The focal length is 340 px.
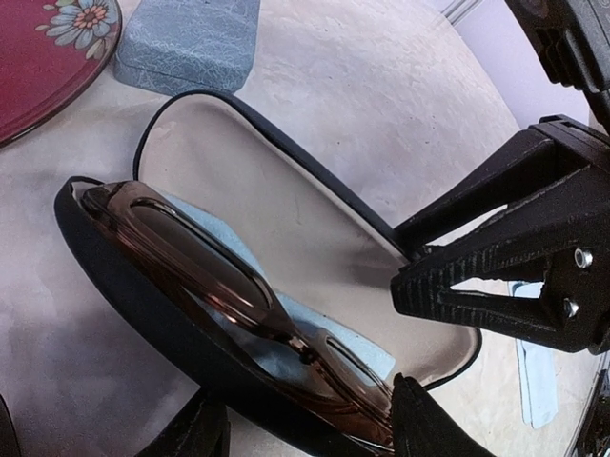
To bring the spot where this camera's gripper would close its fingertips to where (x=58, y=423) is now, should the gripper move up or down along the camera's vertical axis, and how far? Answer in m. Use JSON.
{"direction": "down", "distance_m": 0.017}

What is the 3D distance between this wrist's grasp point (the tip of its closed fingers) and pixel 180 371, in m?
0.052

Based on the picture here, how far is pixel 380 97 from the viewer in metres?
0.258

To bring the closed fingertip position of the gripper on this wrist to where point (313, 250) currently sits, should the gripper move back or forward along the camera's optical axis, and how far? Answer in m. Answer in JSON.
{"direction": "forward", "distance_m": 0.036}

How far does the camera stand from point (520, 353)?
0.232 m

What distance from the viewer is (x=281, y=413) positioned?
0.078 metres

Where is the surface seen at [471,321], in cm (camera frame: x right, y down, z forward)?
(5.6, 3.1, 10.3)

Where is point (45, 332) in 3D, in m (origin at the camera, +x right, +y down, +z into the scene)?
(-0.093, 0.037, 0.091)

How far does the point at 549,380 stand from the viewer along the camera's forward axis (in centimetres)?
24.6

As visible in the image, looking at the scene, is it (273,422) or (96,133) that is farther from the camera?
(96,133)

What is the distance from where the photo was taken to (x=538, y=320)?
94 millimetres

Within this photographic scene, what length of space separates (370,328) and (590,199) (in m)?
0.101

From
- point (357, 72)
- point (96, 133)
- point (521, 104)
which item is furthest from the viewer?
point (521, 104)

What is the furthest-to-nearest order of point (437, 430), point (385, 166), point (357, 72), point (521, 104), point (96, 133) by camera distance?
point (521, 104)
point (357, 72)
point (385, 166)
point (96, 133)
point (437, 430)

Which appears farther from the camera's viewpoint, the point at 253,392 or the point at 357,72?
the point at 357,72

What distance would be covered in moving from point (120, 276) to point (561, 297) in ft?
0.436

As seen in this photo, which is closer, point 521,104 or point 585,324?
point 585,324

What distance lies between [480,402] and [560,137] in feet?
0.587

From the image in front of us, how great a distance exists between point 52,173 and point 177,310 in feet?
0.315

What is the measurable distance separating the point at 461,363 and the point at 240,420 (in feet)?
0.322

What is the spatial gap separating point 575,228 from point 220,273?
0.330 ft

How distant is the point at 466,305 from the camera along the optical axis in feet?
0.333

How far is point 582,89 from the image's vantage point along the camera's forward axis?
0.237 feet

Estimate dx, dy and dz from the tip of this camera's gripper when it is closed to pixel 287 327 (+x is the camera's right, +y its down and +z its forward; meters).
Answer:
(-0.007, -0.022, 0.001)

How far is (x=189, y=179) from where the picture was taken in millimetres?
122

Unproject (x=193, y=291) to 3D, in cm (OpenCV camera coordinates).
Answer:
(-2.8, 1.6, 8.0)

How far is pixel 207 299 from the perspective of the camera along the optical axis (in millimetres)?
81
